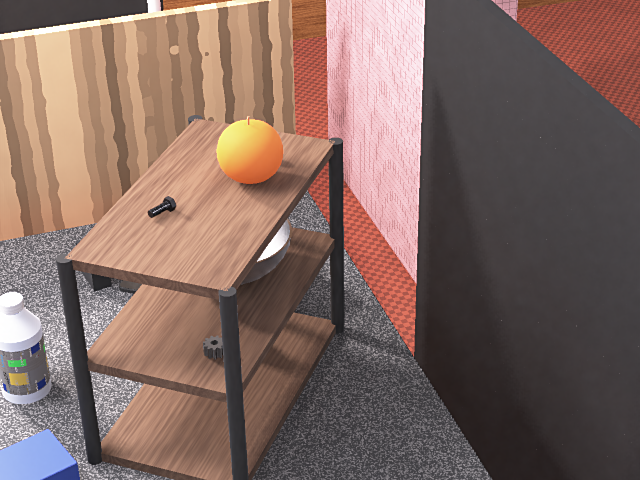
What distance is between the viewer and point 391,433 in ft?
5.23

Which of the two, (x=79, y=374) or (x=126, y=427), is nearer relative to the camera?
(x=79, y=374)

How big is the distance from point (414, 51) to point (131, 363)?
138.5cm

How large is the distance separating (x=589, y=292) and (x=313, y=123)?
204.1cm

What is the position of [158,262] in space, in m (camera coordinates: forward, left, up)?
(1.387, 0.177, -0.025)

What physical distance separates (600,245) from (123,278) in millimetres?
611

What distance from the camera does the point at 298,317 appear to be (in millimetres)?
1777

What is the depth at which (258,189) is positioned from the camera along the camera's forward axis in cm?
151.3

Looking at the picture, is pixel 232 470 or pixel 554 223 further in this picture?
pixel 554 223

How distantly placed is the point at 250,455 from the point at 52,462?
236 mm

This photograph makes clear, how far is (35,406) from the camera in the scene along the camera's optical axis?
1.65 meters

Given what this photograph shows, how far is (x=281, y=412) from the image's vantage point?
1.61 meters

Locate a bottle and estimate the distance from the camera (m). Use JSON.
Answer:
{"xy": [22, 353], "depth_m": 1.609}

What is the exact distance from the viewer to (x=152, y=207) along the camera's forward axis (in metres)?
1.48

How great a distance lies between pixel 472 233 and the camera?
79.02 inches

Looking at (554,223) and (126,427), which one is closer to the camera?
(126,427)

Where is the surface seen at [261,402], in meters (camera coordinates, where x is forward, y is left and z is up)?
(1.626, 0.075, -0.209)

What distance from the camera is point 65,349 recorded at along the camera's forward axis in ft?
5.73
